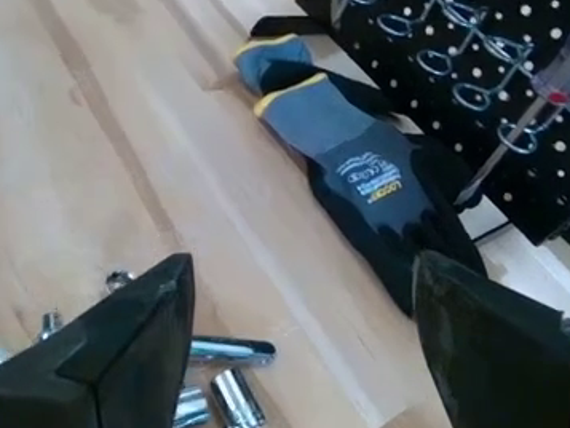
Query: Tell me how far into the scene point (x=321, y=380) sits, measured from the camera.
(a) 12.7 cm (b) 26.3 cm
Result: b
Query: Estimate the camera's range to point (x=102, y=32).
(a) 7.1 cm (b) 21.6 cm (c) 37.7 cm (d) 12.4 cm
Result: c
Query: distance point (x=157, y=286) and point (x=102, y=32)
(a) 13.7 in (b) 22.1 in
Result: a
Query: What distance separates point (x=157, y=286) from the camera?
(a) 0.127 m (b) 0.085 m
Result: b
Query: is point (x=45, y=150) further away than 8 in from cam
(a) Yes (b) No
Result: a
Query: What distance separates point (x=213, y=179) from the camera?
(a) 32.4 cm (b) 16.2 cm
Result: a
